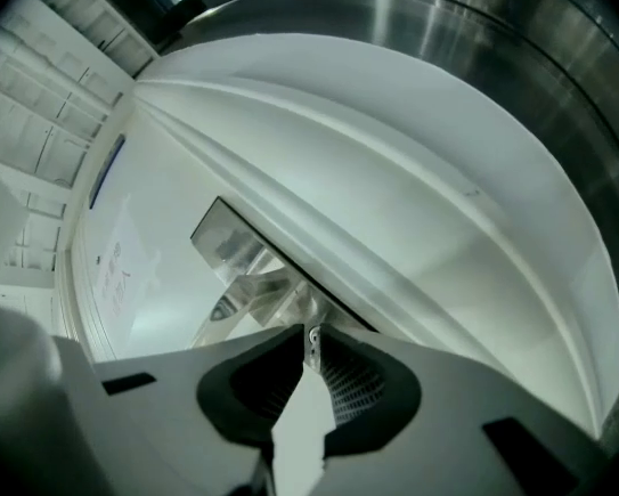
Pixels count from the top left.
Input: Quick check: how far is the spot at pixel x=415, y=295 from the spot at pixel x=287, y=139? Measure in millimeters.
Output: Between the spot at pixel x=415, y=295 and the spot at pixel x=287, y=139, the distance is 173 mm.
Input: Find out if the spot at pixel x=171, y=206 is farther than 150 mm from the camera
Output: Yep.
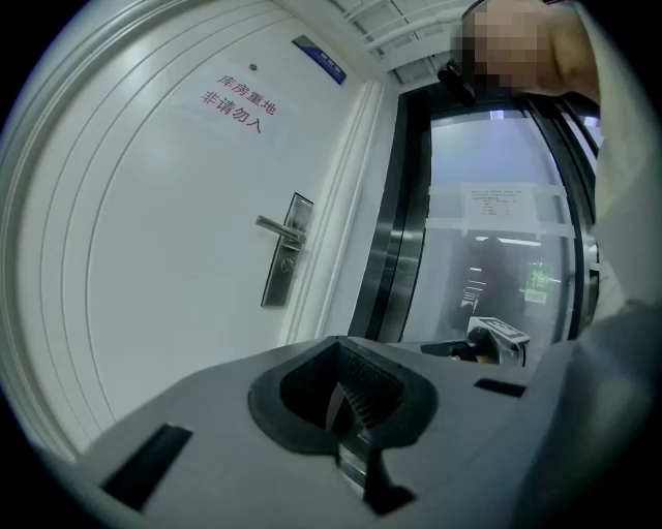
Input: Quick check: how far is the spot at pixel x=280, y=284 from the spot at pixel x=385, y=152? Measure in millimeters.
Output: Between the spot at pixel x=280, y=284 and the spot at pixel x=385, y=152, the distance is 778 mm.
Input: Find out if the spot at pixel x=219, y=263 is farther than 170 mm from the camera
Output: Yep.
